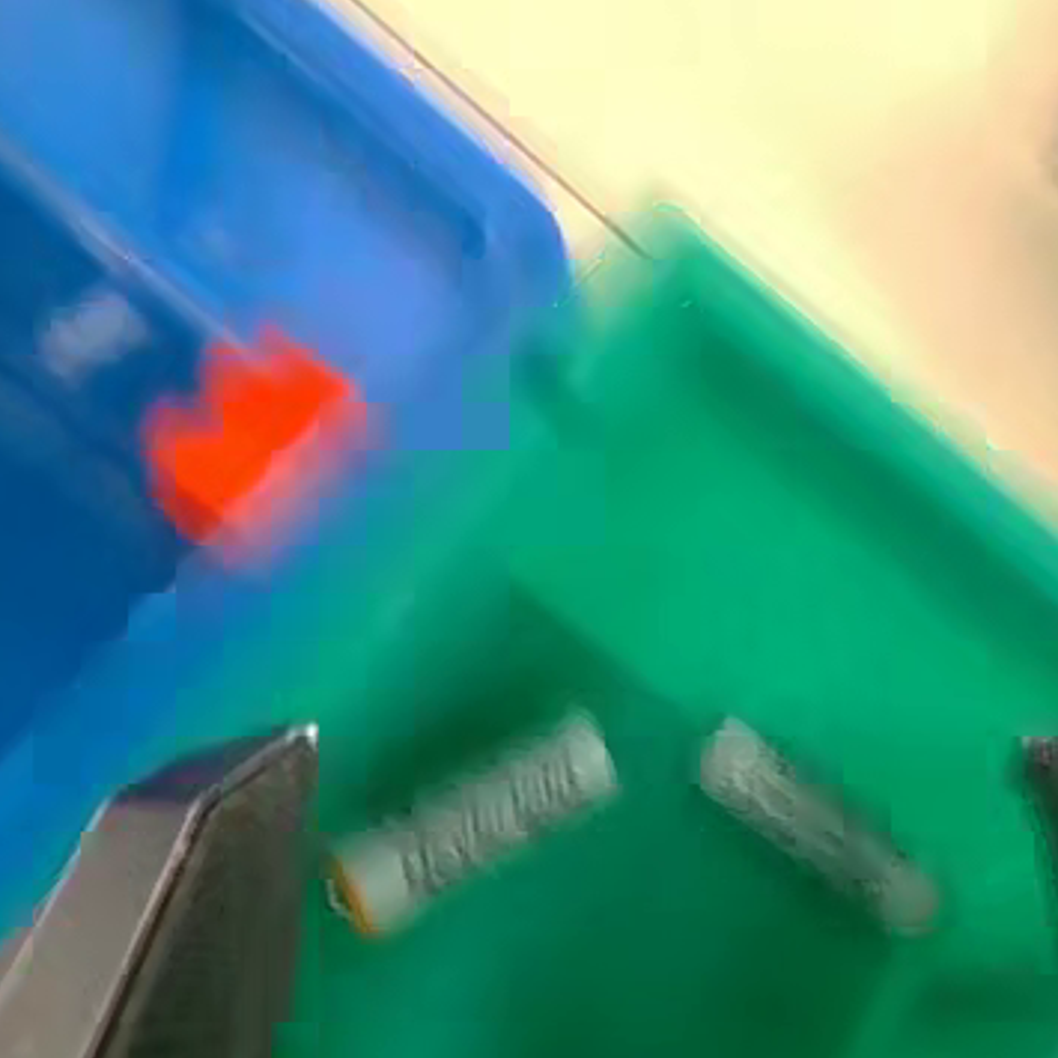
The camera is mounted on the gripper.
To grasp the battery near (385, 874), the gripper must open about 1.4 cm.
